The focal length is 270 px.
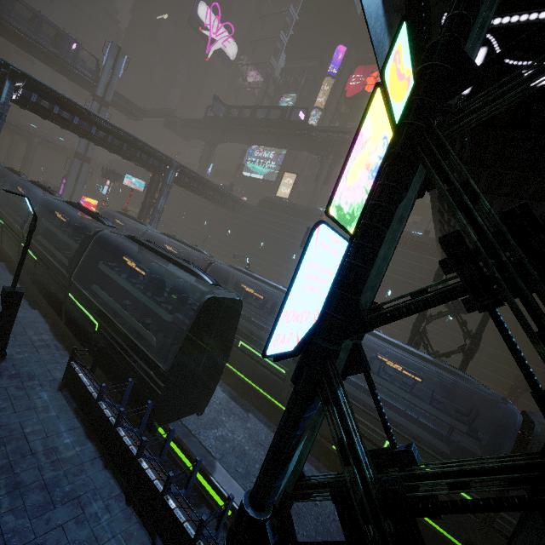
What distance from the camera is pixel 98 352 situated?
1012cm

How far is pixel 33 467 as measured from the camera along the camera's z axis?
649cm

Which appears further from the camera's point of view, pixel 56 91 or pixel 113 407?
pixel 56 91

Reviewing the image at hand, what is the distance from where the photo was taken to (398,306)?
152 inches

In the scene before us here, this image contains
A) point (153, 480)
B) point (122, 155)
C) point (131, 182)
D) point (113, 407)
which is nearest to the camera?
point (153, 480)

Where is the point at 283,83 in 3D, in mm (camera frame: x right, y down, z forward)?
(2159, -38265, 55281)

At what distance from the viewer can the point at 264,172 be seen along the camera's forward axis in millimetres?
52875

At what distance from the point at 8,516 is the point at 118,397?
587cm

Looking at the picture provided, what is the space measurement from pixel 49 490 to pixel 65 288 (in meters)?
9.32

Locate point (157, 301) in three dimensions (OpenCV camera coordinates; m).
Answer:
(-4.22, 1.08, 10.04)

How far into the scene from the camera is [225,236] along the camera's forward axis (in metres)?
41.9

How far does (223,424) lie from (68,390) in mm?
6204

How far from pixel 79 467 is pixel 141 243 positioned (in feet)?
26.5

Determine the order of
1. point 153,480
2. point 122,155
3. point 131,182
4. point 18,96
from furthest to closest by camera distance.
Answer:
1. point 131,182
2. point 122,155
3. point 18,96
4. point 153,480

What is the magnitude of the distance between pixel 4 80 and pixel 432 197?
99.2ft

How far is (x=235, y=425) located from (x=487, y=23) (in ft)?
46.6

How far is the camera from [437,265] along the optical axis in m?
26.2

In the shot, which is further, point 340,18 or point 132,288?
point 340,18

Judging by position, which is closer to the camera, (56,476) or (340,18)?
(56,476)

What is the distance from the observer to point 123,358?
31.9 feet

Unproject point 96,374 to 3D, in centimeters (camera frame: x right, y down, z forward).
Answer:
(-770, 446, 1194)

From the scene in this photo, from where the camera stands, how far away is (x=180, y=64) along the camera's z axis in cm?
7675

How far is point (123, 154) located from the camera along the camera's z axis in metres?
26.0
